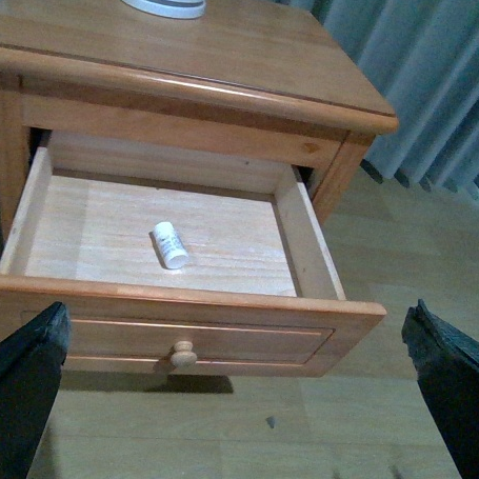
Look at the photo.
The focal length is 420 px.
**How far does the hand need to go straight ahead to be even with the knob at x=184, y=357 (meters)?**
0.192 m

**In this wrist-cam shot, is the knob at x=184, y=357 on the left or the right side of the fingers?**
left

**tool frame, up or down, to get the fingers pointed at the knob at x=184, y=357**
down

